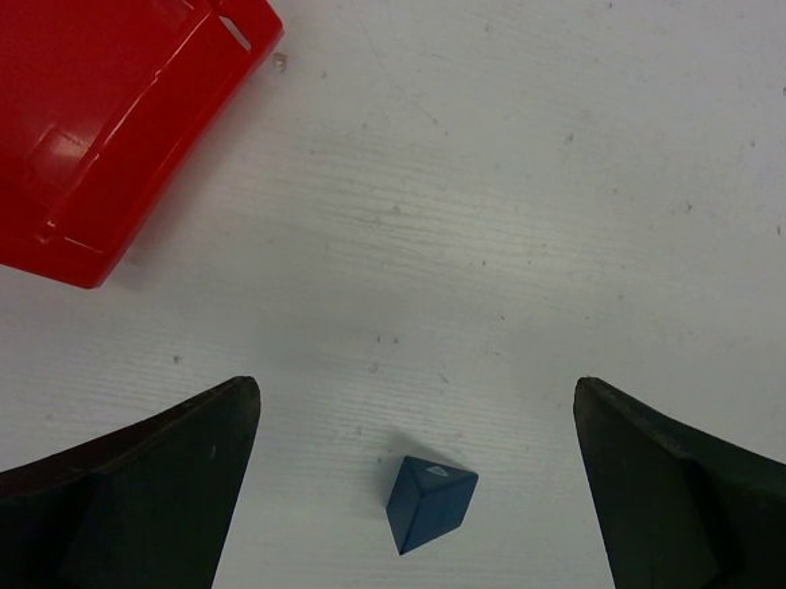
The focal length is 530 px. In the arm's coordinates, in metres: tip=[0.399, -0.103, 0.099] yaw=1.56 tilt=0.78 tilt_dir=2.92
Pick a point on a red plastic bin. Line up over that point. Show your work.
Red plastic bin: pixel (112, 84)
Going straight down, the gripper lands at: (375, 363)
Error right in the image ≈ -0.101 m
Error up in the image ≈ 0.112 m
Image right, in the arm's axes = (cos(yaw), sin(yaw)) = (cos(1.56), sin(1.56)) = (0.011, 1.000)
Image up, in the arm's axes = (-sin(yaw), cos(yaw)) = (-1.000, 0.011)
Move = error right × image right + error up × image up = -0.101 × (0.011, 1.000) + 0.112 × (-1.000, 0.011) = (-0.113, -0.100) m
Goal = tip + move = (0.399, -0.103) + (-0.113, -0.100) = (0.286, -0.203) m
Length of the move = √((-0.113)² + (-0.100)²) = 0.151 m
Lined up already (within 0.02 m)? 0.151 ≥ 0.02, so no
